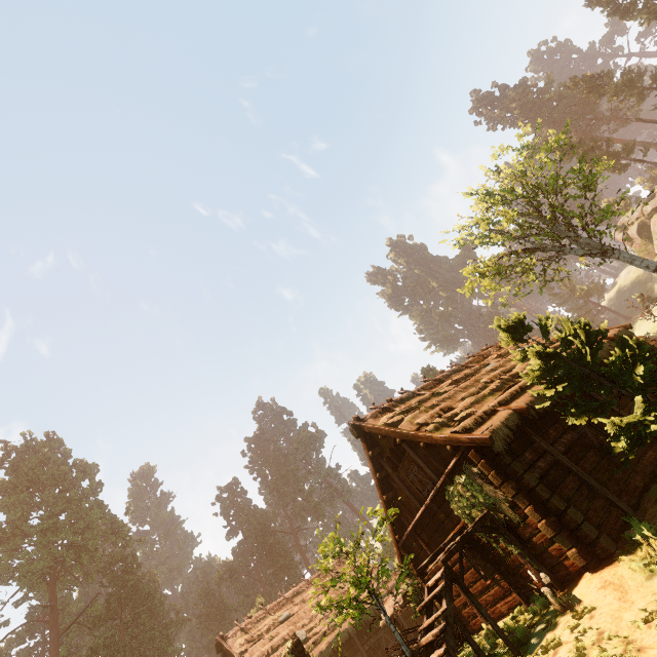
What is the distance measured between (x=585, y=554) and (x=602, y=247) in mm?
18937

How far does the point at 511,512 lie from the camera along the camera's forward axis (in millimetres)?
9266

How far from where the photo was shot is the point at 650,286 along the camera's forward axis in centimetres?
5766

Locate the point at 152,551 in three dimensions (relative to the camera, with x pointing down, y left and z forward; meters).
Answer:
(53.36, 42.07, 78.50)

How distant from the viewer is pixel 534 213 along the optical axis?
2117cm

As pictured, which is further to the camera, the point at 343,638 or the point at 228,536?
the point at 228,536

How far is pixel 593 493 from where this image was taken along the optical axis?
8953 millimetres

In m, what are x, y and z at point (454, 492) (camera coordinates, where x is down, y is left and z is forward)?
(5.36, -4.12, 10.75)

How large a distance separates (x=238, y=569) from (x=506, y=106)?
103 m

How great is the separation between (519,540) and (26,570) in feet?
190

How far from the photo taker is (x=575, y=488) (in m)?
9.00

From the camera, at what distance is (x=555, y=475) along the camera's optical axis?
923 cm

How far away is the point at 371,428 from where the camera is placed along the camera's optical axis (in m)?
13.6

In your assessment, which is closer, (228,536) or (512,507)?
(512,507)

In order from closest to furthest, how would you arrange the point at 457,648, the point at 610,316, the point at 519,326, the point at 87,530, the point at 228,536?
the point at 519,326
the point at 457,648
the point at 87,530
the point at 228,536
the point at 610,316

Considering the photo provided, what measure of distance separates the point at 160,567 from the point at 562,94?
130 metres

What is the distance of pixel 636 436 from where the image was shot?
28.7 feet

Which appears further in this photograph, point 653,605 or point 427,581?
point 427,581

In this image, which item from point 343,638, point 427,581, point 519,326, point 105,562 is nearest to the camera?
point 427,581

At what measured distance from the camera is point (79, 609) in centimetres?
5456

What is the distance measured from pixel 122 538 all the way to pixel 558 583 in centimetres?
5887

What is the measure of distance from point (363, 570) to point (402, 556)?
599 cm

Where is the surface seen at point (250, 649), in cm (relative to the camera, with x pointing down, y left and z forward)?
(1976, 477, 2023)
